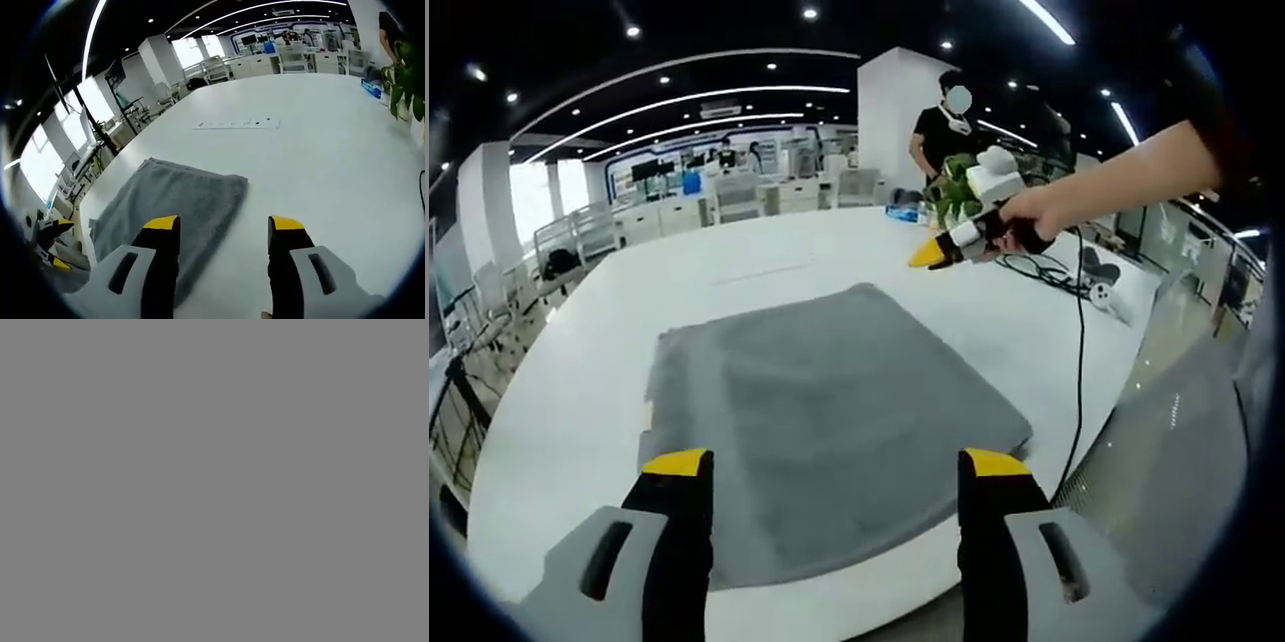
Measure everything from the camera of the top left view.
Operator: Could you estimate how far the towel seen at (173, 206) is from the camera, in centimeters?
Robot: ~24.9 cm.
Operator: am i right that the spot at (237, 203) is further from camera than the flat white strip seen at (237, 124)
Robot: No.
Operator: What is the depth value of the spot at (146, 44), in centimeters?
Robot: ~287.2 cm.
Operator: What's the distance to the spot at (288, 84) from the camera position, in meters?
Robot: ~0.521 m.
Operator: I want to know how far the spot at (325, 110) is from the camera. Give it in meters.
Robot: ~0.303 m.
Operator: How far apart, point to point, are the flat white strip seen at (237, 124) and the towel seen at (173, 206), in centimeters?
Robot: ~27.7 cm.
